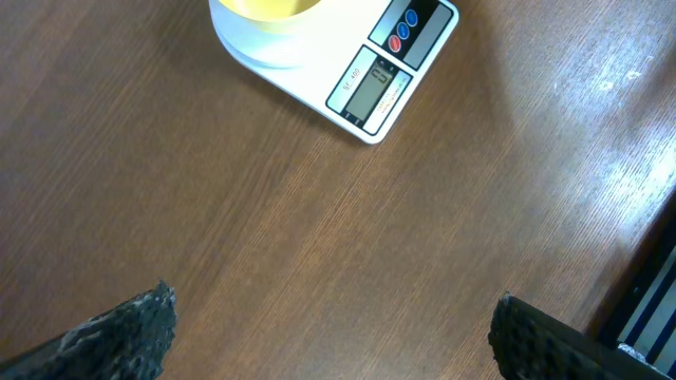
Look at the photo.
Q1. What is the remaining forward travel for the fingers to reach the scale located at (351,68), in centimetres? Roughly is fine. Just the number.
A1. 26

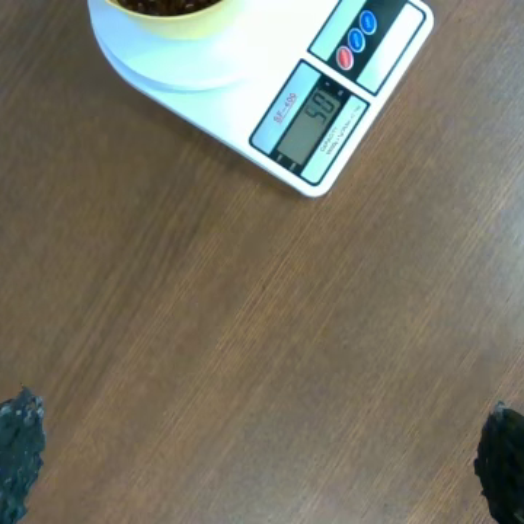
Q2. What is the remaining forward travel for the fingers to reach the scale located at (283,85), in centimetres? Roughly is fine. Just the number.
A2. 26

